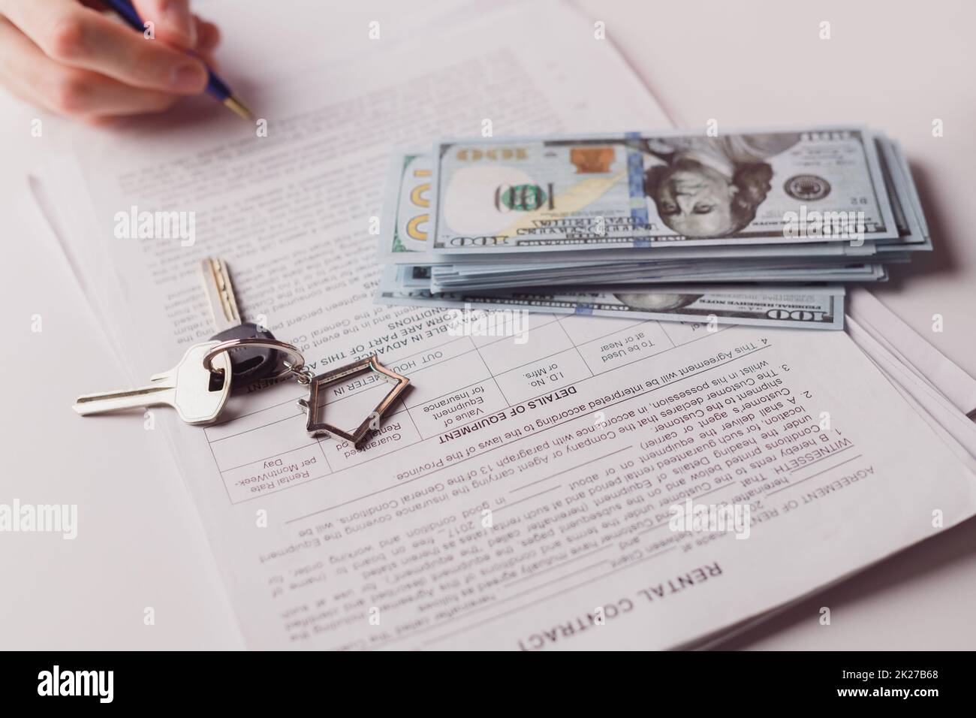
Give me a length estimate for the silver key at (172, 389). Don't use digits.
Answer: five centimetres
Roughly how long would you say the key ring is? Don't use digits.
Answer: three centimetres
